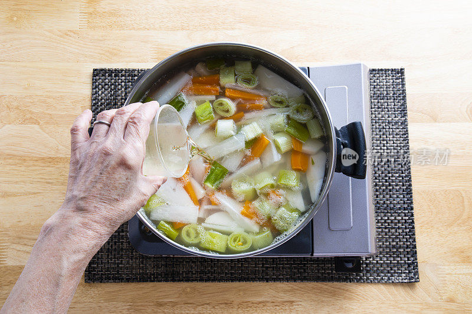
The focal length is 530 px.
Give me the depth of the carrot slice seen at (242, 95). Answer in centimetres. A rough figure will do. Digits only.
66
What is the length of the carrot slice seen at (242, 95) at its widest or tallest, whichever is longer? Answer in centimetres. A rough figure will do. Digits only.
5
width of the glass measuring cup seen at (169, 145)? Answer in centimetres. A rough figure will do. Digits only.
8
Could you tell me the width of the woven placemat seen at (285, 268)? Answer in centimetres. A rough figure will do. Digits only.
44
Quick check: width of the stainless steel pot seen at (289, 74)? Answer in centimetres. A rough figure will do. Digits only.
26
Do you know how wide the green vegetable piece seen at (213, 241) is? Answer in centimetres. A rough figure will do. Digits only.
2
